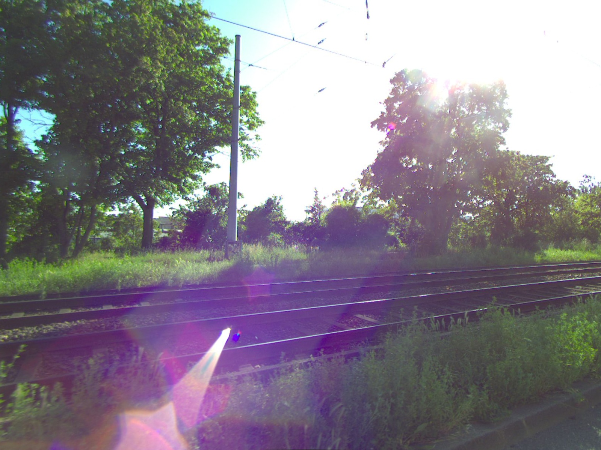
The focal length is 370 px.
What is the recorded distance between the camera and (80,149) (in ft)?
53.2

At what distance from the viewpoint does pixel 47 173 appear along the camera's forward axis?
545 inches

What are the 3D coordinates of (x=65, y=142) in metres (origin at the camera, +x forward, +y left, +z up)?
(14.07, 8.76, 2.98)

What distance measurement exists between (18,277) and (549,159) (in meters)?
48.8

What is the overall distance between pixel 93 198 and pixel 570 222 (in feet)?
174

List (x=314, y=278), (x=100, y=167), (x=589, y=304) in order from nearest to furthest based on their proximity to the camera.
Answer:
(x=589, y=304) < (x=314, y=278) < (x=100, y=167)

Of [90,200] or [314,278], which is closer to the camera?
[314,278]

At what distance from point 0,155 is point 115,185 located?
12.2 ft

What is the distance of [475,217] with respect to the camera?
40.9 meters

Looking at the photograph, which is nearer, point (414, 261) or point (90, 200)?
point (414, 261)

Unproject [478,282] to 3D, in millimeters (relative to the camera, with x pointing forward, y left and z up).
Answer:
(9616, -4686, -1454)

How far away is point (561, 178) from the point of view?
38495mm

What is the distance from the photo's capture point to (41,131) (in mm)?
13493

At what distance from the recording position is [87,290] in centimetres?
802

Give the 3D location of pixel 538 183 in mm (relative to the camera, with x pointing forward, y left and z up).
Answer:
(41580, -27134, 4505)

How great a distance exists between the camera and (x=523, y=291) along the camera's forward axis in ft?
28.3

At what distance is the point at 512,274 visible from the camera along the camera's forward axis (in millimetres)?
11907

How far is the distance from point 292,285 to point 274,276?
0.78 meters

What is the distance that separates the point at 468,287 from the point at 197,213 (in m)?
20.5

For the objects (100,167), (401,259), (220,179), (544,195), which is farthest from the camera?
(544,195)

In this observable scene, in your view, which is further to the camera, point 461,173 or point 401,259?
point 461,173

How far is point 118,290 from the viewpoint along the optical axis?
8.29 m

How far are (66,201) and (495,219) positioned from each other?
38956mm
